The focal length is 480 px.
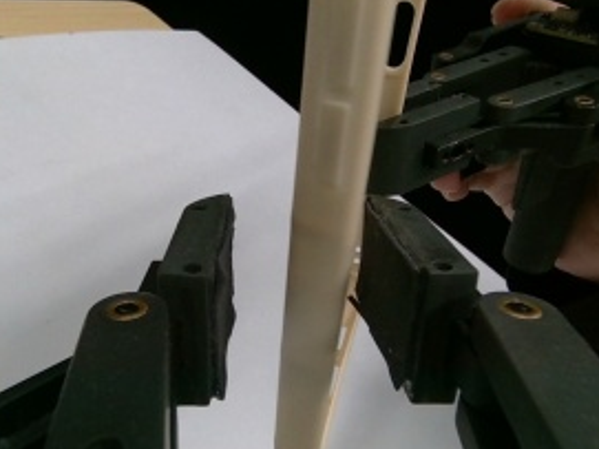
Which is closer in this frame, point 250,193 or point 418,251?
point 418,251

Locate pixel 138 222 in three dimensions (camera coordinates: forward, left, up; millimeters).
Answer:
(319, 110, 1)

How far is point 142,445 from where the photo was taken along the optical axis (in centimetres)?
5.0

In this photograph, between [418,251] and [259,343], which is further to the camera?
[259,343]

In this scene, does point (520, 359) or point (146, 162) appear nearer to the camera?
point (520, 359)

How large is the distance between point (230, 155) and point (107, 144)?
0.115 metres

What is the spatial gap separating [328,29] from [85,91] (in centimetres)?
37.7

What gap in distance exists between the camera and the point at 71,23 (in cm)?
49.2

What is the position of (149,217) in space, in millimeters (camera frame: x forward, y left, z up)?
(327, 105, 5)

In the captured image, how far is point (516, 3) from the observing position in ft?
0.698

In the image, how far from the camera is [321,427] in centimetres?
10.2

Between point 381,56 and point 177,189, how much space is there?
0.313m

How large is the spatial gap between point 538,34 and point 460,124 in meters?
0.072

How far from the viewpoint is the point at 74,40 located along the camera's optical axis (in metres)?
0.427

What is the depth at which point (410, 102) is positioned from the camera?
0.159 m

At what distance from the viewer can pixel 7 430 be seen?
0.203 feet

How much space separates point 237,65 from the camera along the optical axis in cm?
57.4

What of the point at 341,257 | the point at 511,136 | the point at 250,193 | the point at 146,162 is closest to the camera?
the point at 341,257

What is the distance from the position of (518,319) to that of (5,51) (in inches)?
16.82

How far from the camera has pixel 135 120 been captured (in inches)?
15.59

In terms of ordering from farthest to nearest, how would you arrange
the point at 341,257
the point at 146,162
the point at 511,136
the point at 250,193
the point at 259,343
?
the point at 250,193 > the point at 146,162 > the point at 259,343 > the point at 511,136 > the point at 341,257

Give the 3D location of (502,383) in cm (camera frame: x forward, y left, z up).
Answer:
(6.4, -2.7, -2.1)

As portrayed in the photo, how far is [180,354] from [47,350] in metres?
0.186
